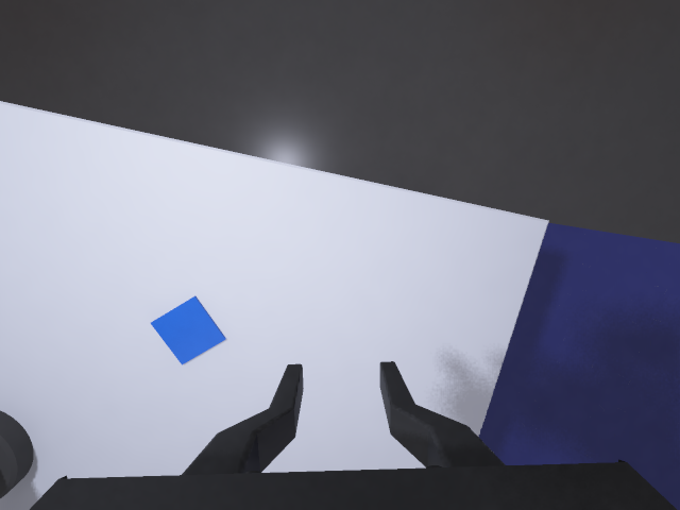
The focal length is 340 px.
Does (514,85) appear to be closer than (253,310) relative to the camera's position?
No

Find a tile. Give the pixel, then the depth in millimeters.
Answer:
(188, 330), 297 millimeters

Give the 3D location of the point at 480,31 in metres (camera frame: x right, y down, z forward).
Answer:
(0.431, -0.685, 1.042)

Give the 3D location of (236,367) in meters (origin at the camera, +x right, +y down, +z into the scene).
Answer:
(-0.093, 0.101, 0.307)

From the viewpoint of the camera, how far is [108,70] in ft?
3.385

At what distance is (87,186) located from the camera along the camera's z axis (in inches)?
10.74

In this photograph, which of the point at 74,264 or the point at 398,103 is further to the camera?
the point at 398,103

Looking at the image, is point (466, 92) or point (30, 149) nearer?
point (30, 149)

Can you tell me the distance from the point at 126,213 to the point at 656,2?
1.559m

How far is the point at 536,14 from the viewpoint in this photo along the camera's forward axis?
3.404 ft

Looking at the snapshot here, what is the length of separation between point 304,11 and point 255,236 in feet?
3.355

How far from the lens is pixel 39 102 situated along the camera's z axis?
41.07 inches

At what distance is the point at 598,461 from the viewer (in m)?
0.444

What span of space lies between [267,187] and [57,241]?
179 mm

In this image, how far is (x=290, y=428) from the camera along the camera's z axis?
9.6 cm

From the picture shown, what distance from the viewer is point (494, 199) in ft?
3.750

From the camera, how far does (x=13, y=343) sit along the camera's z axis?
0.972 feet

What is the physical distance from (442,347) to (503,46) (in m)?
1.120
